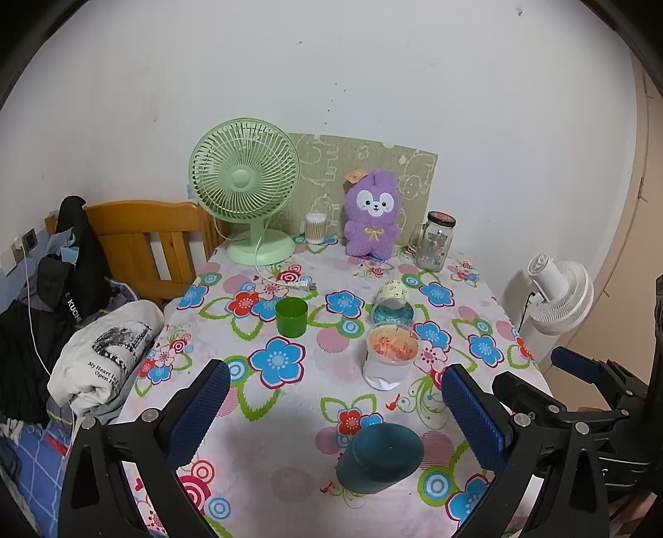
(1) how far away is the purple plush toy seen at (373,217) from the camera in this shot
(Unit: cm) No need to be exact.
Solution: Close to 59 cm.
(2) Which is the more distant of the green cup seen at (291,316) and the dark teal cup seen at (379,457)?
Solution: It's the green cup.
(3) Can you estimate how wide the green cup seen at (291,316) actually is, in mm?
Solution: Around 49 mm, I'd say.
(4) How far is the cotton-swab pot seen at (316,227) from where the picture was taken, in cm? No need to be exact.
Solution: The cotton-swab pot seen at (316,227) sits about 65 cm away.
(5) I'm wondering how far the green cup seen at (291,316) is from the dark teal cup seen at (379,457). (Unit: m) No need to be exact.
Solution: Just about 0.29 m.
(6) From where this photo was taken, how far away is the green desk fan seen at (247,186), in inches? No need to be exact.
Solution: Close to 17 in.
